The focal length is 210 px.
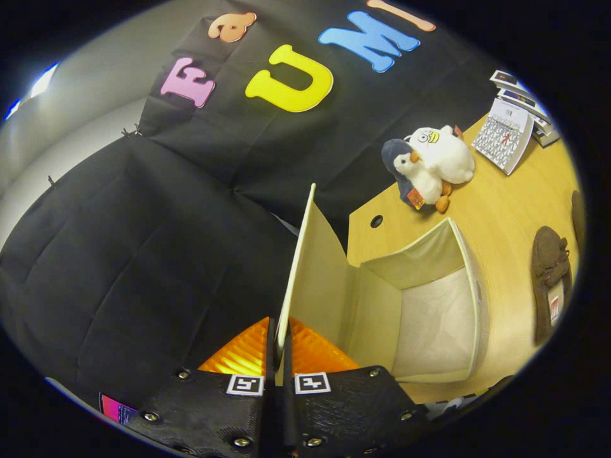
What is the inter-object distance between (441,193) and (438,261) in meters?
0.245

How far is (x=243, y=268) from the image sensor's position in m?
0.799

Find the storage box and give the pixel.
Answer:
(425, 305)

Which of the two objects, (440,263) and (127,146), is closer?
(440,263)

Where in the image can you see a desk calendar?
[504,134]

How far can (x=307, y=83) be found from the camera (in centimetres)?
60.9

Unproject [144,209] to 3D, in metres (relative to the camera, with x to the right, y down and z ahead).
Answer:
(-0.617, -0.095, 0.630)

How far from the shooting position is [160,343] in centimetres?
44.0

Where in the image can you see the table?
(503, 209)

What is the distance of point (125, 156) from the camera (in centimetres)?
65.9

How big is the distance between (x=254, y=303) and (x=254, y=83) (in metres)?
1.019

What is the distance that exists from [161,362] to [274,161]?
0.995 m

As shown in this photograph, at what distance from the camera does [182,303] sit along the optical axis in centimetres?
57.2

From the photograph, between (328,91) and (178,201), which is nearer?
(328,91)

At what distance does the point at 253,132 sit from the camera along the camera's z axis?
0.778 meters

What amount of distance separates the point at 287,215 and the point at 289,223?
6.1 cm

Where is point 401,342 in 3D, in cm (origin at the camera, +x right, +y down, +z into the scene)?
(20.4, 25.6, 33.1)

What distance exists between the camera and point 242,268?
0.797m

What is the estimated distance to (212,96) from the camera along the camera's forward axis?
0.661 meters

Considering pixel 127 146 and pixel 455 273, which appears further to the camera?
pixel 127 146
